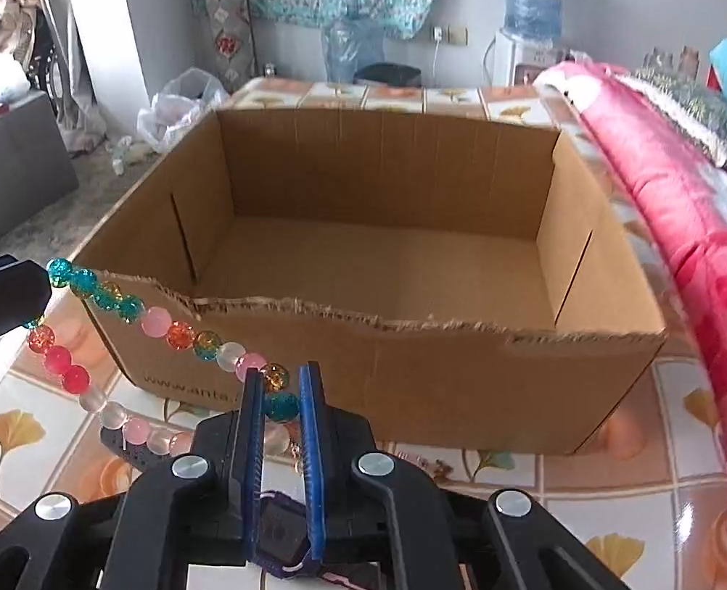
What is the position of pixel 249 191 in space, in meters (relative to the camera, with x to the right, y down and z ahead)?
(-0.105, -0.097, 0.402)

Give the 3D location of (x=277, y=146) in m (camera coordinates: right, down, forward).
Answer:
(-0.073, -0.131, 0.373)

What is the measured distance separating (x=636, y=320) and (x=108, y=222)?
0.962ft

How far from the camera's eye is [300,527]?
205 millimetres

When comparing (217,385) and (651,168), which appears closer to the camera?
(217,385)

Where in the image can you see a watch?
(284, 555)

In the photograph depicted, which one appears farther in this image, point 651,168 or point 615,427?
point 651,168

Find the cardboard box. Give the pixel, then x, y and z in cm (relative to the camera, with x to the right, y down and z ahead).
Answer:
[429, 374], at (3.1, 3.7, 20.4)

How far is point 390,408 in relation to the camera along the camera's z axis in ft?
0.75

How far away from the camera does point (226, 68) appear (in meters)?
1.75

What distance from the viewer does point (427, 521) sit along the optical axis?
6.8cm

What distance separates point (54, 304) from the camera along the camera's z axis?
319 mm

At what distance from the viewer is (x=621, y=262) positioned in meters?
0.22

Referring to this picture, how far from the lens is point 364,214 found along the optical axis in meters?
0.41

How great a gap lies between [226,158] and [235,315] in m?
0.24

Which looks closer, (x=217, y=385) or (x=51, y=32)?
(x=217, y=385)

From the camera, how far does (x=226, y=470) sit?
0.08 meters

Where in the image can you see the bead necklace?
(167, 330)

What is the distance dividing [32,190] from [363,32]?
1.49 m

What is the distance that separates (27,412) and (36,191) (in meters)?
1.39
